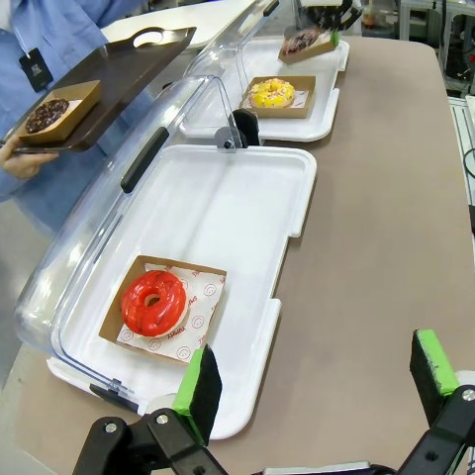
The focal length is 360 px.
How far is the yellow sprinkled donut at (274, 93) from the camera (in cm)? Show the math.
Physical size ~ 9.2 cm
Edge pixels: (249, 93), (294, 93)
Size in the image = 294 - 249 = 45 px
Distance from the camera = focal length * physical size / size in the image = 360 * 9.2 / 45 = 73.6 cm
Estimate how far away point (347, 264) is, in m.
0.479
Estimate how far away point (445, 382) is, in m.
0.095
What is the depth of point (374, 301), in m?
0.443
